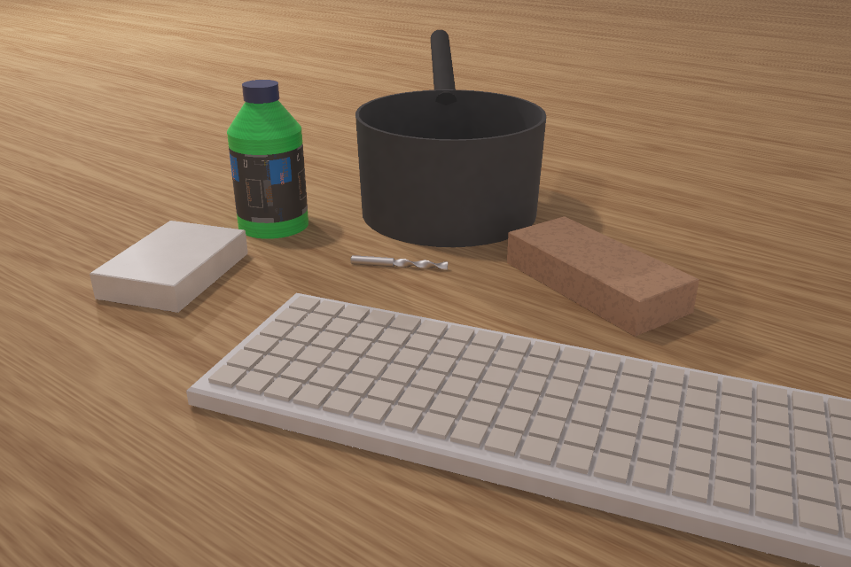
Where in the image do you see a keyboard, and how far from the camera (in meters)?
[555, 422], 0.424 meters

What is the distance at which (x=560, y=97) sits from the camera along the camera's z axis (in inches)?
44.28

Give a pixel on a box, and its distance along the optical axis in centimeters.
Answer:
(603,275), 55.7 centimeters

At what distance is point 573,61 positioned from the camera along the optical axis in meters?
1.350

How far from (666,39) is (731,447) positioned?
130.7 centimetres

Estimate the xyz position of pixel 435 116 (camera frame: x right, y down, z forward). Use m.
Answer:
(0.010, -0.167, 0.779)

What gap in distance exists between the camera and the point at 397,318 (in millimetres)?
525

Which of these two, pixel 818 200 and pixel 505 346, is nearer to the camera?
pixel 505 346

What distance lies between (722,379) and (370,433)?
21.3cm

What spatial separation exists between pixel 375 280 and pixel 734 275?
285 millimetres

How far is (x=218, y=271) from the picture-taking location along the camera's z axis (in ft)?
2.006

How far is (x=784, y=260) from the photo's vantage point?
643 millimetres

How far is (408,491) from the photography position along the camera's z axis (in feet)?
1.315

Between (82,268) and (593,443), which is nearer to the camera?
(593,443)

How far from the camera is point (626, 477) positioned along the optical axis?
1.262 ft

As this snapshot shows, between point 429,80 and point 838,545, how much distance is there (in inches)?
39.13

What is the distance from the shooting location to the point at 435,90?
768 mm

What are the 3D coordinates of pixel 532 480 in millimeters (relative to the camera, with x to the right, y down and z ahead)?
(54, 100, 393)

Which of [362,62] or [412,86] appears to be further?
[362,62]
